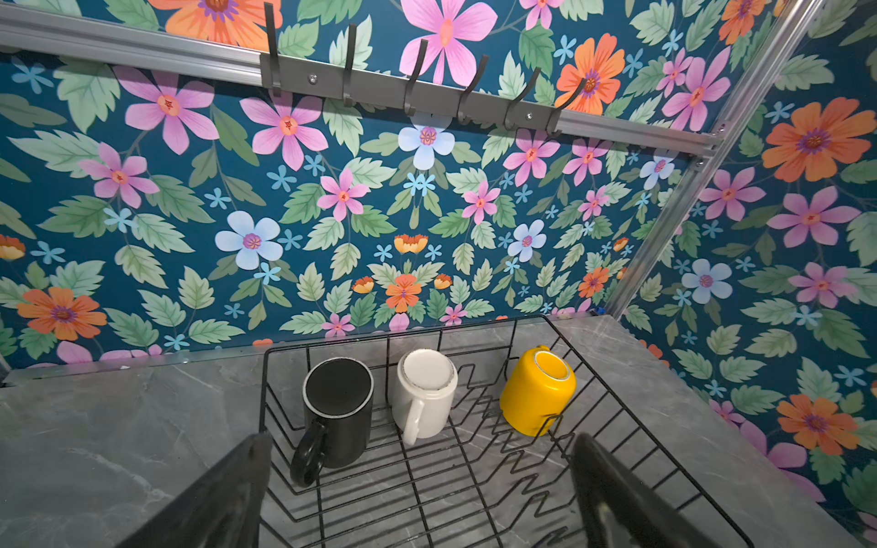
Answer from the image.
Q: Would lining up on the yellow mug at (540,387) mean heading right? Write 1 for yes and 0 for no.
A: 1
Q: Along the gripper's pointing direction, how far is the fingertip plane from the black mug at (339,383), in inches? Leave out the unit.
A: 8.2
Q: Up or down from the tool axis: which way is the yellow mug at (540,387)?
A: down
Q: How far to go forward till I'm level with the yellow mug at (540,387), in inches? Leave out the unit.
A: 9.5
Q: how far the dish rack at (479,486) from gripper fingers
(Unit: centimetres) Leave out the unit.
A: 38.2
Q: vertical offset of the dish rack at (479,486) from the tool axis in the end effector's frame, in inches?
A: 12.8 down
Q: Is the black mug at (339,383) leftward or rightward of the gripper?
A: left
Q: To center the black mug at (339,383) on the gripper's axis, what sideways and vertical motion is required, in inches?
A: 3.6 left, 6.9 down
